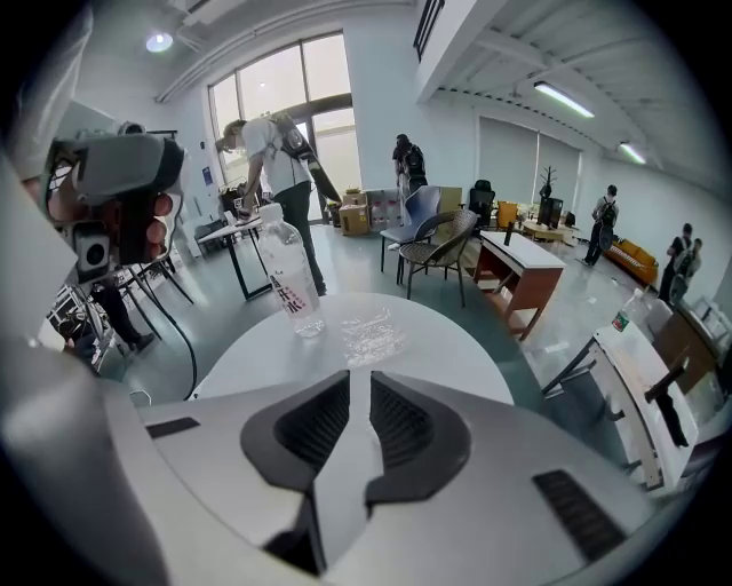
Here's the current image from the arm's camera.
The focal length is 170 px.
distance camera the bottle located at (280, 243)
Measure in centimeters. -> 21.7 cm
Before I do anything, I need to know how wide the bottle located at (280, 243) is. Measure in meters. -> 0.061 m
